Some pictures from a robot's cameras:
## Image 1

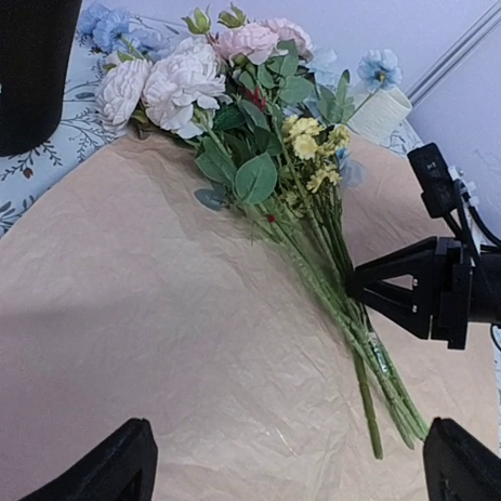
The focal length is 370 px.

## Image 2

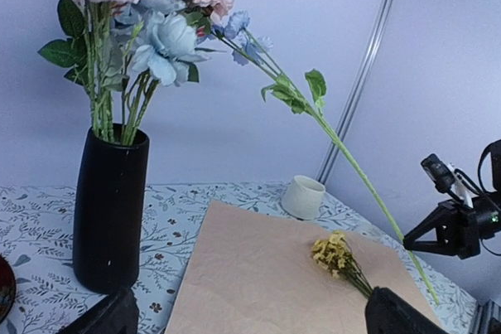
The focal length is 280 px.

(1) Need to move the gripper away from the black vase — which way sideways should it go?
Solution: Right
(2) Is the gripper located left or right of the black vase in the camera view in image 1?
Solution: Right
